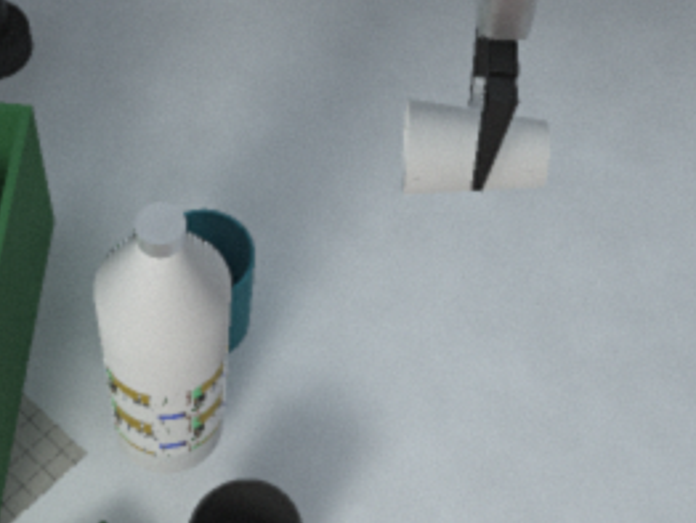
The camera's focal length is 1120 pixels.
Measure how much further back the surface at (54,19) is relative to the surface at (168,229). In centimetres, please. Use a full sentence.
=> Along the depth axis, the surface at (54,19) lies beyond the surface at (168,229) by 46.8 cm.
Is the separation between the bottle seen at (166,341) and the camera under 40 cm? Write 1 for yes and 0 for no.
=> 0
Camera-to-surface at (184,309) range in centimetres? Use a full sentence.
=> The distance between the lens and the surface at (184,309) is 71.2 cm.
the depth at the surface at (543,160) in centimetres? Use a full sentence.
=> From the viewpoint of this photo, the surface at (543,160) is 76.0 cm away.
How far away does the surface at (181,449) sit from the point where this was shot in centimetres? Use a full sentence.
=> The surface at (181,449) appears at a camera distance of 88.3 cm.
Estimate the camera's range to the surface at (88,431). In centimetres, please. Use a full sentence.
=> The camera is separated from the surface at (88,431) by 93.2 cm.
how far away is the surface at (128,436) from the camera in this shot
In centimetres, please. Tell me briefly.
=> The depth of the surface at (128,436) is 87.6 cm.
